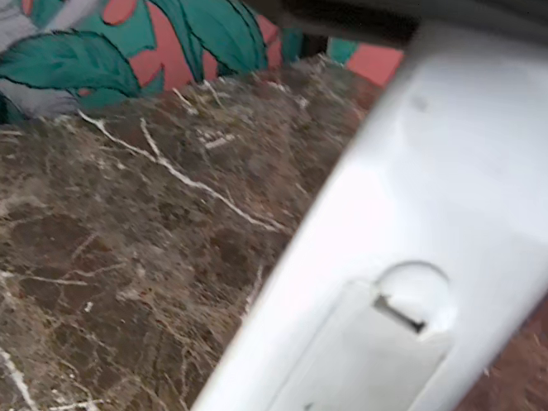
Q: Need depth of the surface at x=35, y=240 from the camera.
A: 42.1 cm
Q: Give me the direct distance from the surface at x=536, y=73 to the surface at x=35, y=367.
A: 30.6 cm
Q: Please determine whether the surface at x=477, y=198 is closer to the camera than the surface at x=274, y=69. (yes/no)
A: Yes
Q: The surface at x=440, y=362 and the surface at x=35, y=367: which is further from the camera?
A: The surface at x=35, y=367
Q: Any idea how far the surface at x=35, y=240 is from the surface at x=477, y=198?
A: 38.2 cm
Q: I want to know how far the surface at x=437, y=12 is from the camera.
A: 10.3 cm
